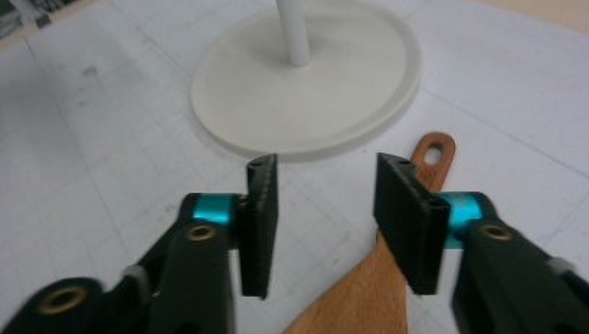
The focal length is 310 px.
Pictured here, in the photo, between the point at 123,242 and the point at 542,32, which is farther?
the point at 542,32

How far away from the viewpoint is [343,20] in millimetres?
307

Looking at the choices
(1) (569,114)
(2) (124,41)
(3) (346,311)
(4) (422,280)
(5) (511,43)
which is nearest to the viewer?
(4) (422,280)

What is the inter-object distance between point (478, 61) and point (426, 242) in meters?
0.243

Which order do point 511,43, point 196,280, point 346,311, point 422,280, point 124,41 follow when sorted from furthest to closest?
point 124,41
point 511,43
point 346,311
point 422,280
point 196,280

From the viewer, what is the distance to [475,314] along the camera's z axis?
6.5 centimetres

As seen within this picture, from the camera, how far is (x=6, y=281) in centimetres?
22.4

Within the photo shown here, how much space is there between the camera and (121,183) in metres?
0.255

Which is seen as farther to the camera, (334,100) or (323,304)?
(334,100)

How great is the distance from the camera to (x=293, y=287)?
184mm

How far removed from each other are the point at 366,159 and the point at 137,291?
0.605 feet

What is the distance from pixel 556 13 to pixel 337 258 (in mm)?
293

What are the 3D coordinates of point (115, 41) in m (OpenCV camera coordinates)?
(-0.224, -0.158, 0.390)

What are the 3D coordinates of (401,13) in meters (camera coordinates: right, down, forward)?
(0.108, -0.155, 0.314)

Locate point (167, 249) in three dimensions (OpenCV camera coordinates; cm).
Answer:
(-2.8, 1.8, 7.0)

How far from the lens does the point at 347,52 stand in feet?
0.914

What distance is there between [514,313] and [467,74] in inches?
9.78

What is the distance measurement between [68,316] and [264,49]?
0.950ft

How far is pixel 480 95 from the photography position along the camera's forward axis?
0.236 m

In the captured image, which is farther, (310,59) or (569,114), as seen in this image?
(310,59)

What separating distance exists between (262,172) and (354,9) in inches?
11.16

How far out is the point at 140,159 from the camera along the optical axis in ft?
0.875

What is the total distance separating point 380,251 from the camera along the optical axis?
17.9cm
